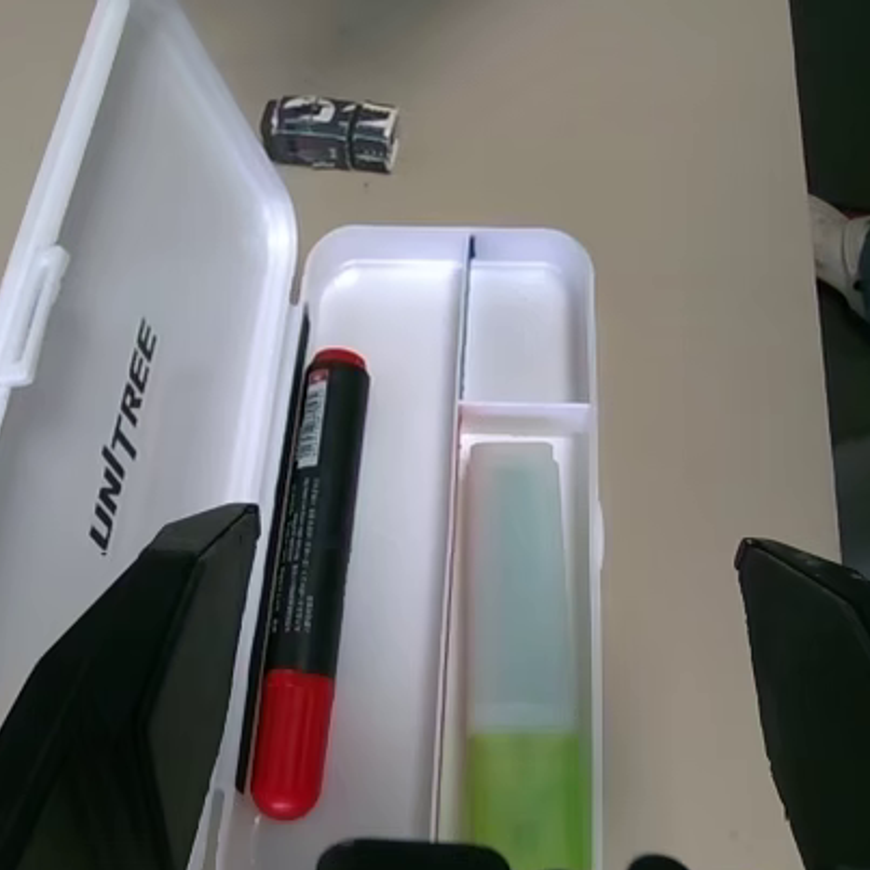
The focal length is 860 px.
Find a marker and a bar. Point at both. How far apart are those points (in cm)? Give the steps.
Marker: pixel (307, 583), depth ≈ 21.7 cm
Bar: pixel (521, 646), depth ≈ 21.7 cm
Gap in the image plane ≈ 5.6 cm
Depth gap = 21.7 − 21.7 = 0.0 cm
Distance = √(gap in the image plane² + depth gap²) = √(5.6² + 0.0²) = 5.6 cm
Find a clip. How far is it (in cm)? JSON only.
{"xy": [329, 130], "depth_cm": 28.5}
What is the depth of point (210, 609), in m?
0.103
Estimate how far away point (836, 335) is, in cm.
111.6
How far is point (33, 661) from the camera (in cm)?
15.6
